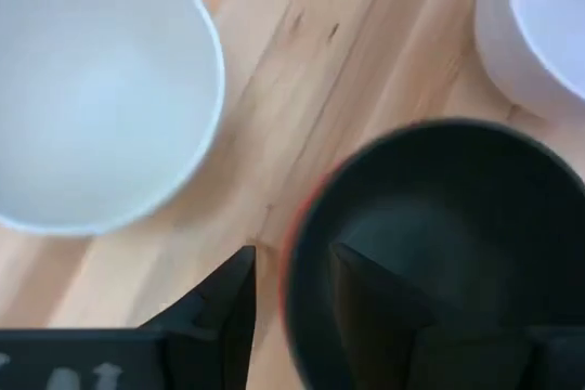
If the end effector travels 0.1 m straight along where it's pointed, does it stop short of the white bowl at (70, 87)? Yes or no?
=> yes
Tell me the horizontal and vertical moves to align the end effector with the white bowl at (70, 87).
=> 0.140 m left, 0.046 m up
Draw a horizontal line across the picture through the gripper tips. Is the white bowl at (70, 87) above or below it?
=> above
